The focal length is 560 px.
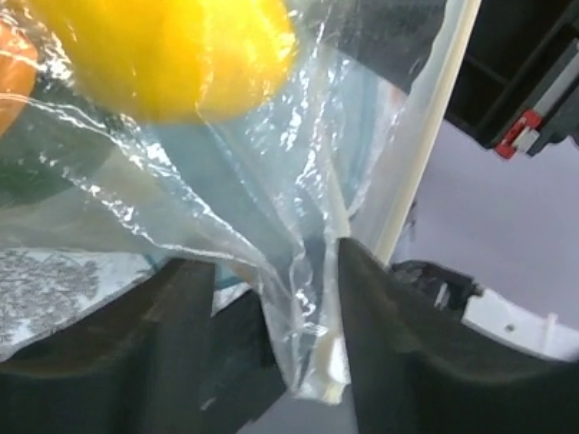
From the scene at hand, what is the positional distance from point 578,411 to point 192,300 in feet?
0.27

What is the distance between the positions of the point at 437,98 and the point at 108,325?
10.5 centimetres

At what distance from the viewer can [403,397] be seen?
6.9 centimetres

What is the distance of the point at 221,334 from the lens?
0.44 meters

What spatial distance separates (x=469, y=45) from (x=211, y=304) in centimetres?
14.3

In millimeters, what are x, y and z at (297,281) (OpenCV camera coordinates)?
(2, 19, 169)

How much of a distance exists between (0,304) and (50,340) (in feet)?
0.70

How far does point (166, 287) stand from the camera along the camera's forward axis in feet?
0.34

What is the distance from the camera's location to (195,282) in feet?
0.37

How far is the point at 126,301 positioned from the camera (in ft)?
0.32

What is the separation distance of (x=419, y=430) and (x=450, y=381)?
1.3 centimetres

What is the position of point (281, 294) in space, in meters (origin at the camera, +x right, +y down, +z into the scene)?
(-0.002, 0.023, 0.171)

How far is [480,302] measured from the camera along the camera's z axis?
0.48 m

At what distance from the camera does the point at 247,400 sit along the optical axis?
0.49m

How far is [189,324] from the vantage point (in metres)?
0.11

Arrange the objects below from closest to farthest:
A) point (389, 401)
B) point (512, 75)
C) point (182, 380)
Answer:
point (389, 401), point (182, 380), point (512, 75)

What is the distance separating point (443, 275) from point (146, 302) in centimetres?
42.9

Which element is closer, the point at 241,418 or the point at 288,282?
the point at 288,282

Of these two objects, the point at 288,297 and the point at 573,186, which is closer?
the point at 288,297

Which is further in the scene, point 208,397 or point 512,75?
point 208,397

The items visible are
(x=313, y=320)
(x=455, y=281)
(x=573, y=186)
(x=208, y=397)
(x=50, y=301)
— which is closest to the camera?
(x=313, y=320)

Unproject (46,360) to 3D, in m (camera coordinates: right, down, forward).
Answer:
(-0.029, 0.017, 0.069)

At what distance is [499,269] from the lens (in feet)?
2.54
